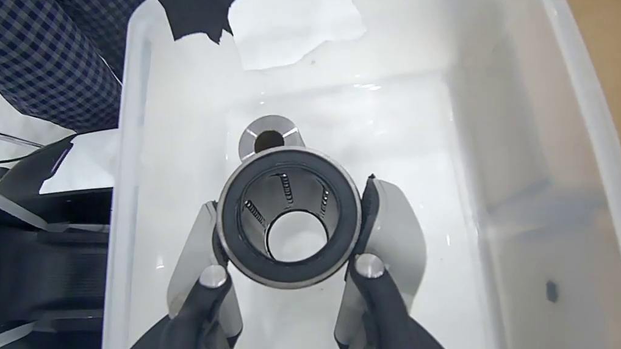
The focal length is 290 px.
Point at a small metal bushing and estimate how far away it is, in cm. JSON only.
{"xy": [271, 136], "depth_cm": 17.0}
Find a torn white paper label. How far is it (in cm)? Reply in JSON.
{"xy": [293, 22], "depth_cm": 16.0}
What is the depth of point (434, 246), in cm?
18.3
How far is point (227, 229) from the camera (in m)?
0.104
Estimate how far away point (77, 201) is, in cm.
55.6
